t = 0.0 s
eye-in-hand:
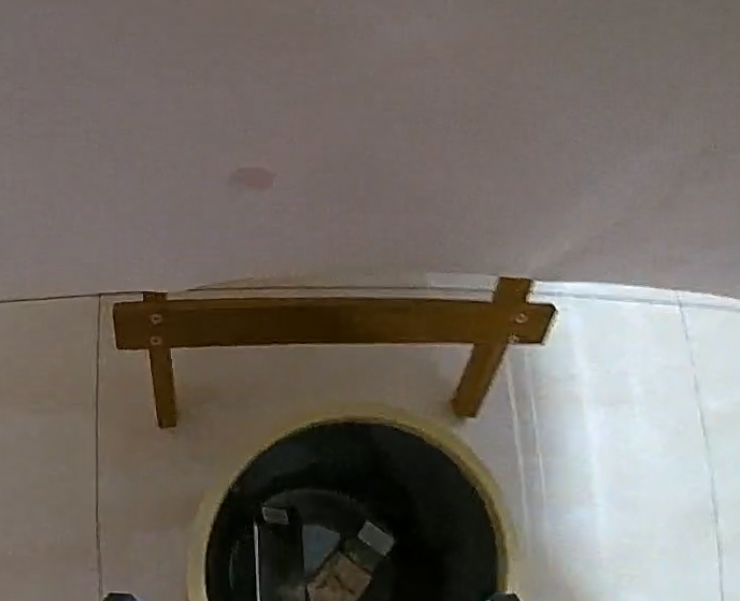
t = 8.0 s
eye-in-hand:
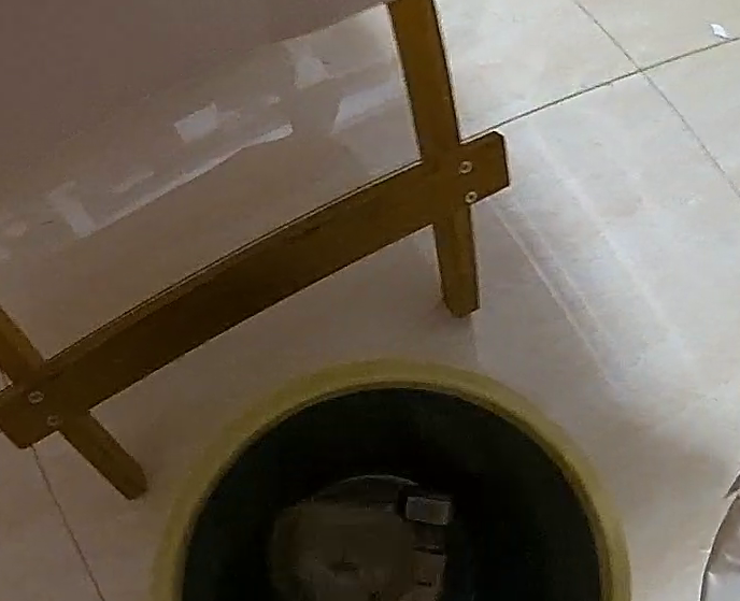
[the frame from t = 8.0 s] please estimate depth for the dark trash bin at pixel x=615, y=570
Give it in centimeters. 29.4 centimetres.
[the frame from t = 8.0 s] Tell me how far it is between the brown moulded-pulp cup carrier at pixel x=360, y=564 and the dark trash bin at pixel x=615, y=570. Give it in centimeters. ~22.9 centimetres
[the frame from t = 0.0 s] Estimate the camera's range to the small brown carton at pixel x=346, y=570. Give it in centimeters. The depth is 61.8 centimetres.
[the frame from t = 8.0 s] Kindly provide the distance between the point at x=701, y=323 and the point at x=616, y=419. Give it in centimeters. That's roughly 14.6 centimetres.
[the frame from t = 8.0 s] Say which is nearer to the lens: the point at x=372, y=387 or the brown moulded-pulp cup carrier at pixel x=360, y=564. The point at x=372, y=387 is closer.
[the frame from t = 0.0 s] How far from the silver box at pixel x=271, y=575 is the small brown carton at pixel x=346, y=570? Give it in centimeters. My estimate is 7.6 centimetres.
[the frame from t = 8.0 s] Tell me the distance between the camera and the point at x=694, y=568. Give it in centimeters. 52.2 centimetres from the camera.
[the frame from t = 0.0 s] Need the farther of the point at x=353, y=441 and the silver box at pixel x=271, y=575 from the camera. It's the silver box at pixel x=271, y=575.
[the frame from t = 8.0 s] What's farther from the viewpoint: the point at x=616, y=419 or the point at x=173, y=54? The point at x=616, y=419 is the farther one.
